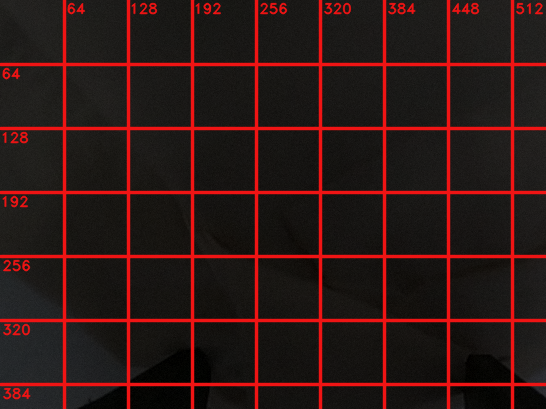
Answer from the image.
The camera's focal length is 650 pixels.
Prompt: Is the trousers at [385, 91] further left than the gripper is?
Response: no

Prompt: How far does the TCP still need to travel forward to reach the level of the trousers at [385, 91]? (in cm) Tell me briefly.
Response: Something like 3.7 centimetres.

